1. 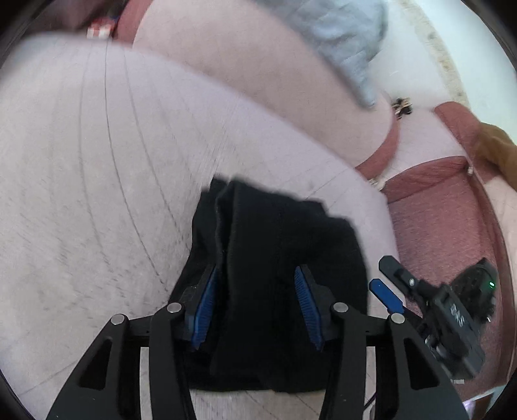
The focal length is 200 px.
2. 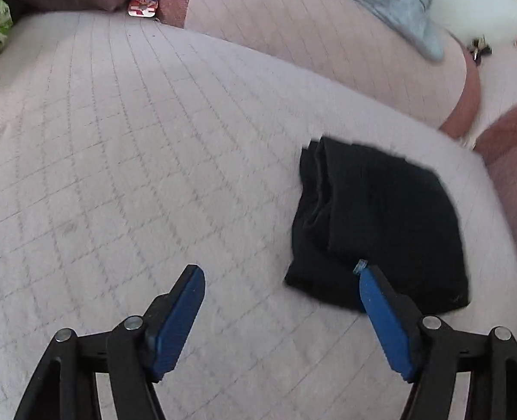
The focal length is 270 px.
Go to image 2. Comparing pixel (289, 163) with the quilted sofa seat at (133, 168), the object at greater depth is pixel (289, 163).
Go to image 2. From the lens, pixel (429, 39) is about 364 mm away.
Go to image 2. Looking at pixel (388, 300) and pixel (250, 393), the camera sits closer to pixel (388, 300).
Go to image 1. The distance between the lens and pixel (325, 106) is 363 mm.
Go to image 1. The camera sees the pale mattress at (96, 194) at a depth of 128 mm.
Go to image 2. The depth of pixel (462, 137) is 532 mm.
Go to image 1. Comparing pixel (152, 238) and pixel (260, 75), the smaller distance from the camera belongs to pixel (152, 238).
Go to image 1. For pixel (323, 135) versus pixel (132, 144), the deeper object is pixel (323, 135).
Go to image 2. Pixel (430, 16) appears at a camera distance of 508 mm.
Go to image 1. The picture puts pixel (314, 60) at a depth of 291 mm.
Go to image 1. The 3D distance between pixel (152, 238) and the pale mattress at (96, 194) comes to 65 mm.
